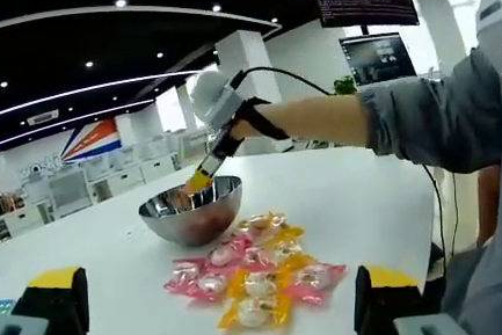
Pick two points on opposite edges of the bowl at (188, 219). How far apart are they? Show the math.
Actual size ≈ 16.0 cm
Opposite edges: (148, 226), (240, 202)
Size in the image = √((240 - 148)² + (226 - 202)²) = 95 px
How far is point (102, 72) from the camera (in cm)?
459.1
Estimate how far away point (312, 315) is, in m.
0.195
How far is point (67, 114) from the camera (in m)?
5.709
